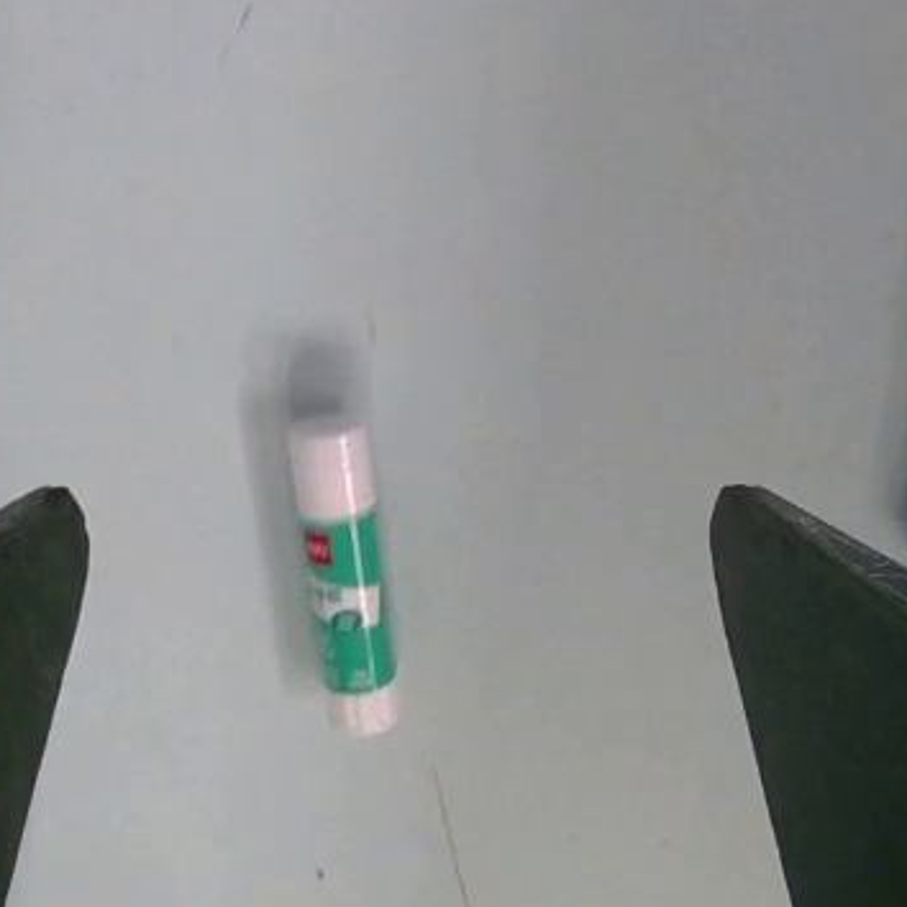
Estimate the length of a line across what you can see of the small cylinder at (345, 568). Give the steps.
True span ≈ 8.5 cm
Edge pixels: (325, 417), (367, 735)
Span in the image = √((367 - 325)² + (735 - 417)²) = 321 px
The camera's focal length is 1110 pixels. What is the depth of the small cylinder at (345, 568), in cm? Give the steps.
Depth = focal length × true span / span in the image = 1110 × 8.5 / 321 = 29.4 cm
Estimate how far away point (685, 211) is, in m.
0.28
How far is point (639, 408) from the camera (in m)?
0.30
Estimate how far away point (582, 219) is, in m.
0.28
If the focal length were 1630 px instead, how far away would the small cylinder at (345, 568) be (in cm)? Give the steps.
Depth = focal length × true span / span in the image = 1630 × 8.5 / 321 = 43.2 cm
